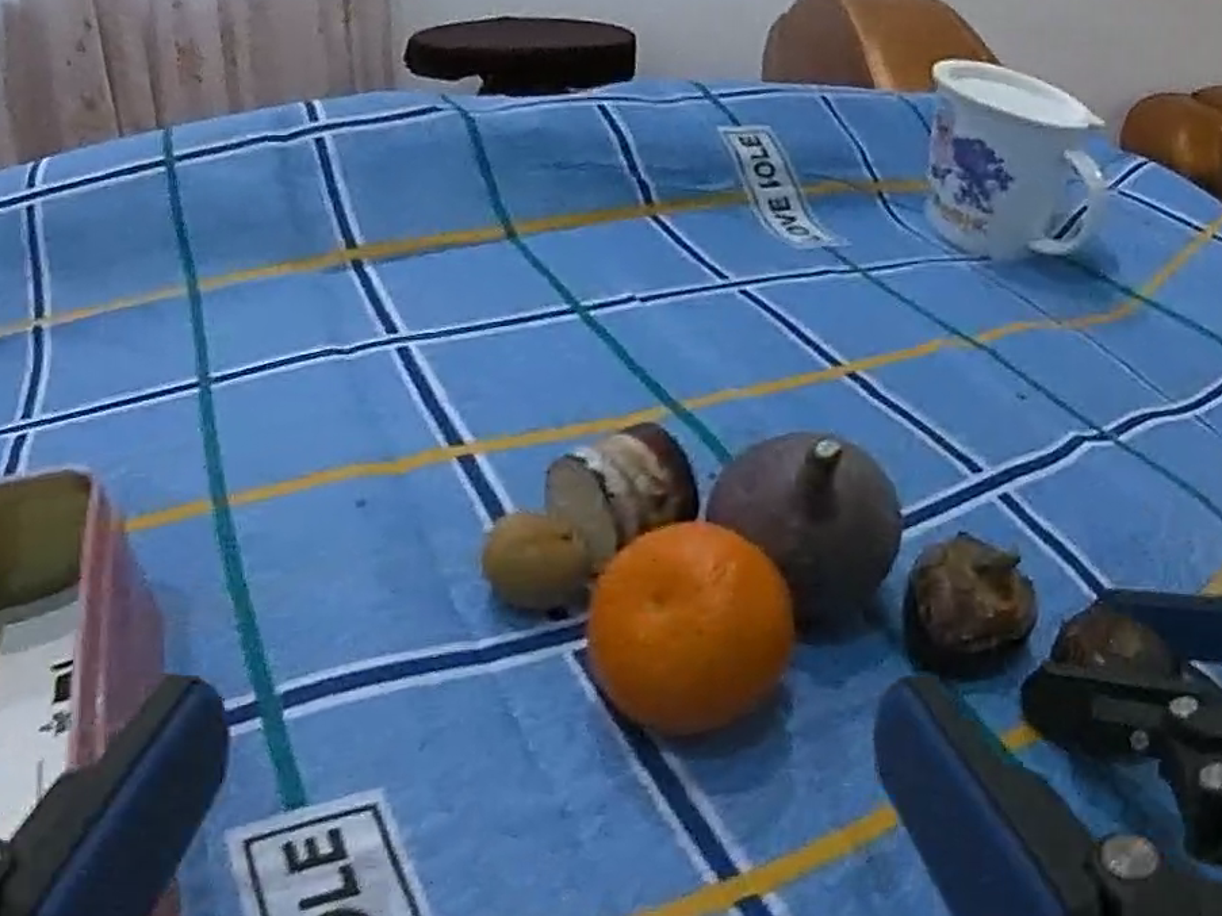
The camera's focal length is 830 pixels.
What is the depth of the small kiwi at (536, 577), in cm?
21.0
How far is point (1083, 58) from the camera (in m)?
2.017
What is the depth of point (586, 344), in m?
0.321
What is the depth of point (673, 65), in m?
2.318
